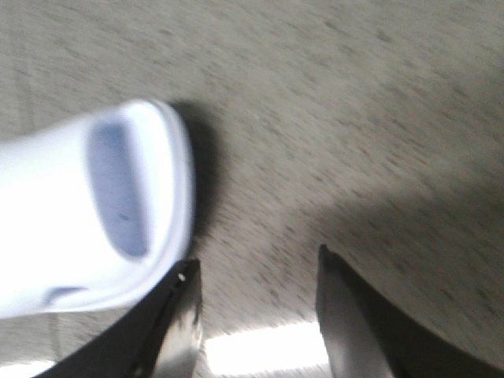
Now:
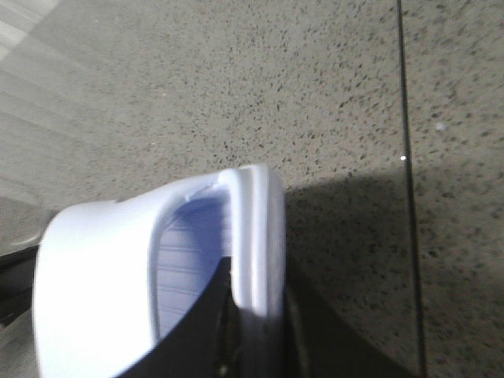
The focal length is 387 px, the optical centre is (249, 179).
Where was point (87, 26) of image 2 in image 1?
out of view
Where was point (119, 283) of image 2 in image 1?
out of view
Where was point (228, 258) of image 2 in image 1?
moved
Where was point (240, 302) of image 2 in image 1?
moved
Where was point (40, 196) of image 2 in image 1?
out of view
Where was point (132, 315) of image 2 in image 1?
out of view
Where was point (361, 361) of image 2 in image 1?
on the gripper
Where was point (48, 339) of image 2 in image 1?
out of view
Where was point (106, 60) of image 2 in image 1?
out of view
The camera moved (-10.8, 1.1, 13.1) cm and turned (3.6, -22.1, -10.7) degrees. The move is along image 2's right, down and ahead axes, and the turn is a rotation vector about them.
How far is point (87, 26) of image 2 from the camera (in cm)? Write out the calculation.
In image 1: out of view, so can't triangulate
Estimated depth ≈ 54.6 cm
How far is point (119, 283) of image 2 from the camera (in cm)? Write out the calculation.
In image 1: out of view, so can't triangulate
Estimated depth ≈ 13.3 cm
